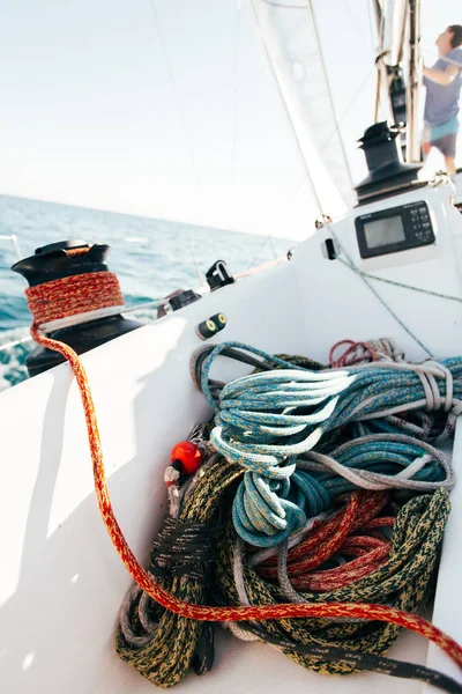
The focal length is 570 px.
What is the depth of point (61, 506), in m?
0.817
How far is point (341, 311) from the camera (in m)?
1.631
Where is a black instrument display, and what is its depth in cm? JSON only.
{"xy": [394, 229], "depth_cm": 150.4}
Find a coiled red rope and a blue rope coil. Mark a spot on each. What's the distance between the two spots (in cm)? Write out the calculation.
Coiled red rope: at (338, 544), depth ≈ 88.7 cm
Blue rope coil: at (304, 419), depth ≈ 93.0 cm
Gap across the image ≈ 19.4 cm
Depth gap = 93.0 − 88.7 = 4.3 cm
Total distance = √(gap across the image² + depth gap²) = √(19.4² + 4.3²) = 19.9 cm
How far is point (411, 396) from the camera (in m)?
1.113
